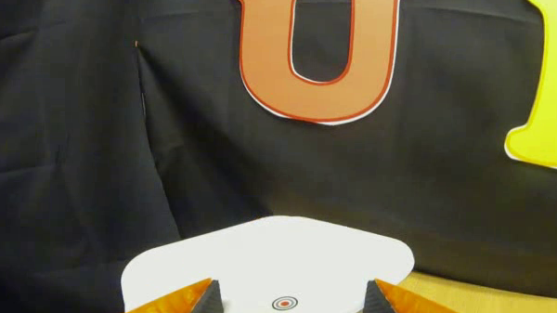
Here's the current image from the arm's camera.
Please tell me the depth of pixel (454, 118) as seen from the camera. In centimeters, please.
Approx. 33.6 cm.
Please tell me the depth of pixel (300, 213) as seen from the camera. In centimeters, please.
Approx. 55.1 cm.
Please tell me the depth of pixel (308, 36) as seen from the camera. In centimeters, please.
Approx. 41.6 cm.
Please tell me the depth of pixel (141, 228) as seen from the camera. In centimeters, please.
Approx. 70.5 cm.
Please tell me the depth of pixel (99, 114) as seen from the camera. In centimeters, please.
Approx. 58.7 cm.
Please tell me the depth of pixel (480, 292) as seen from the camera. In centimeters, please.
Approx. 41.3 cm.
